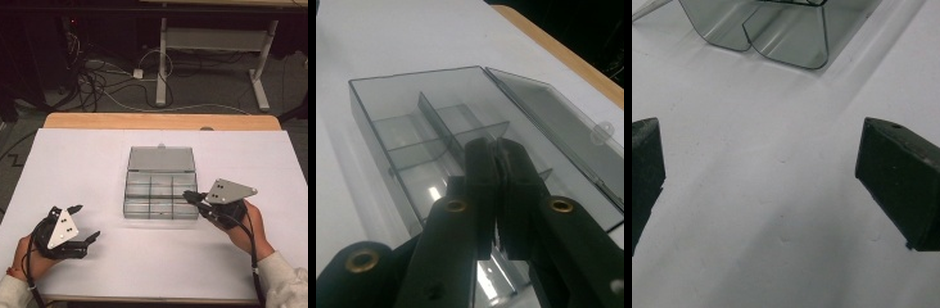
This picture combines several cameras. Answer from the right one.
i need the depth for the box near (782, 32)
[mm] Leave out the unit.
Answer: 162
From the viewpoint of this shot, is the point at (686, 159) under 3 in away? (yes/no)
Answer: No.
